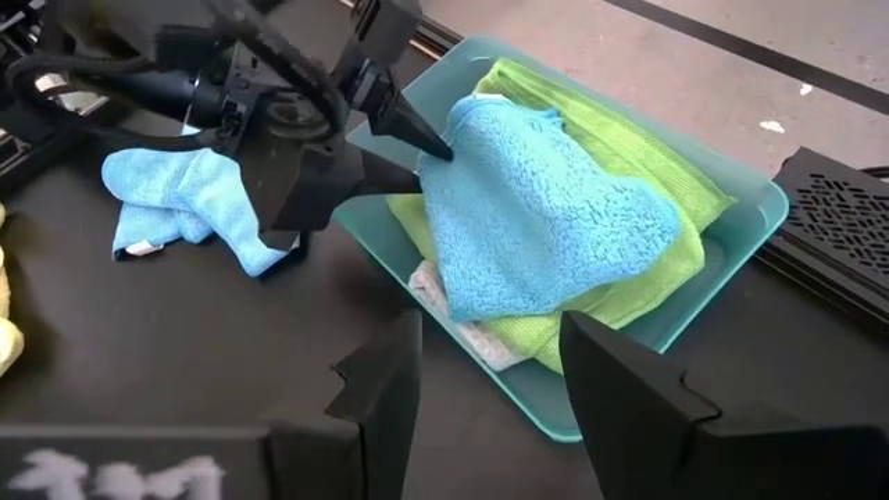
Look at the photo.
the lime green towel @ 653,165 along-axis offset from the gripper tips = 181 millimeters.
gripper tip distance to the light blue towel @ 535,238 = 151 millimeters.
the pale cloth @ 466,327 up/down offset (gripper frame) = Down: 84 millimeters.
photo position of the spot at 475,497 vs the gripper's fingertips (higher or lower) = Lower.
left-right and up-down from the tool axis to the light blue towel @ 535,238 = Right: 39 millimeters, then down: 26 millimeters.
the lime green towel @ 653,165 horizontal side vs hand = Right.
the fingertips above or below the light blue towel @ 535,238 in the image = Below.
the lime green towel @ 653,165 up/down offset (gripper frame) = Up: 9 millimeters.
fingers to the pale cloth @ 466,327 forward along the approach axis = 146 millimeters.
